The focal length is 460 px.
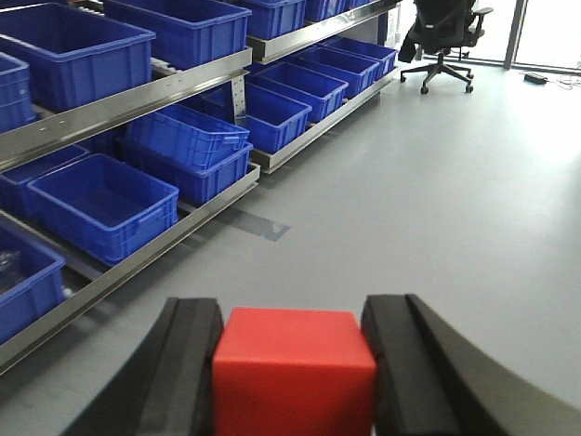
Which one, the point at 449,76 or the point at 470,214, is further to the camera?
the point at 449,76

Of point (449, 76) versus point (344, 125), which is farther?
point (449, 76)

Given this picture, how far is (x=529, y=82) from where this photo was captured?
12.263ft

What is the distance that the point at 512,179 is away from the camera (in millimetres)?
2368

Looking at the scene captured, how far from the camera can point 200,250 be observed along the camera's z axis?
6.469 ft

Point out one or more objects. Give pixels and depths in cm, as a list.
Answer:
- metal shelf (131, 103): 142.3 cm
- red cube (296, 370): 9.5 cm
- chair (443, 33): 349.0 cm
- floor (438, 208): 216.9 cm

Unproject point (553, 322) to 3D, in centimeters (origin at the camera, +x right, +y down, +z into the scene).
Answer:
(86.0, 34.0, 154.1)

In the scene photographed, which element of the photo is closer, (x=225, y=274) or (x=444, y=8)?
(x=225, y=274)

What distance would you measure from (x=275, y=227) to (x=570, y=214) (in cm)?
131.2

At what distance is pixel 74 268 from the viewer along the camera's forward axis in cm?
150.1

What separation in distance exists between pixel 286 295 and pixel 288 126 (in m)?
0.91

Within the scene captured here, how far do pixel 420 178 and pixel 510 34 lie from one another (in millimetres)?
2327

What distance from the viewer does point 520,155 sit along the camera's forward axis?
2.60 metres

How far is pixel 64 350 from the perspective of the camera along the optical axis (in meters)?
1.53

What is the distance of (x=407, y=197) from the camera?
7.461 ft

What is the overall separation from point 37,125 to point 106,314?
2.493 feet

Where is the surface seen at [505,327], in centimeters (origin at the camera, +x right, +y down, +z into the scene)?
(69.7, 35.6, 152.9)

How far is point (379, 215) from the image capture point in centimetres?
214.6
